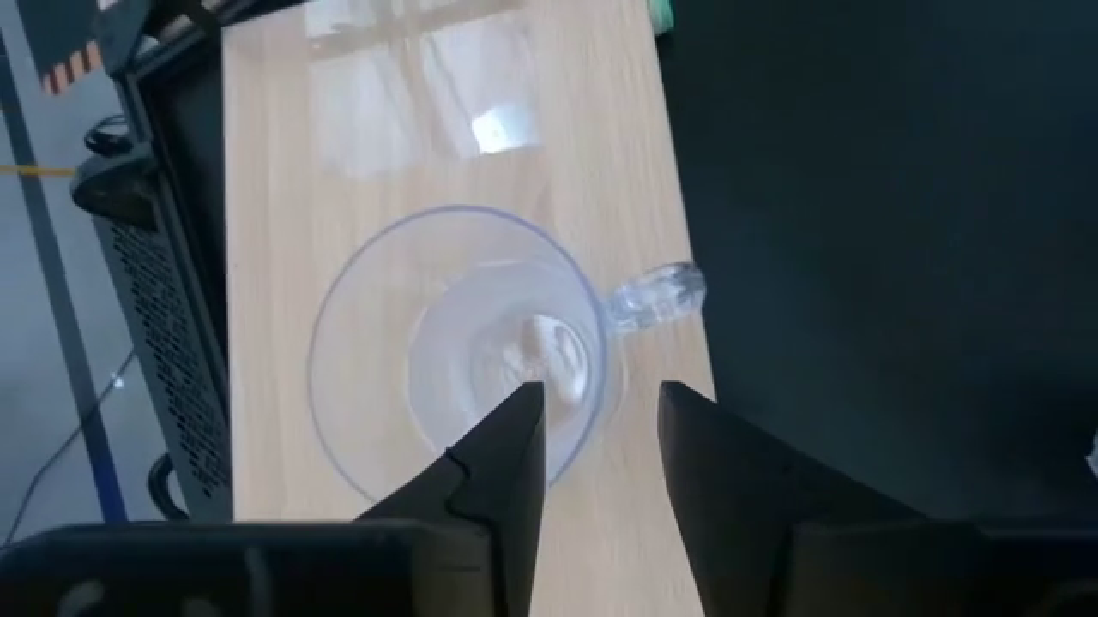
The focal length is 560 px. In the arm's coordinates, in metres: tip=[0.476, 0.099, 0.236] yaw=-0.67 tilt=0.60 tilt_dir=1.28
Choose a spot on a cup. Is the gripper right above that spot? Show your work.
Cup: at (467, 292)
Where the gripper would land: (646, 418)
Error right in the image: about -0.062 m
Error up in the image: about 0.045 m
Image right, in the arm's axes = (cos(yaw), sin(yaw)) = (cos(-0.67), sin(-0.67)) = (0.784, -0.621)
Image up, in the arm's axes = (-sin(yaw), cos(yaw)) = (0.621, 0.784)
Move = error right * image right + error up * image up = -0.062 * (0.784, -0.621) + 0.045 * (0.621, 0.784) = (-0.021, 0.074) m
Goal = tip + move = (0.476, 0.099) + (-0.021, 0.074) = (0.455, 0.173) m
Length of the move = sqrt((-0.021)^2 + 0.074^2) = 0.077 m
Lined up (within 0.02 m)? 0.077 >= 0.02, so no
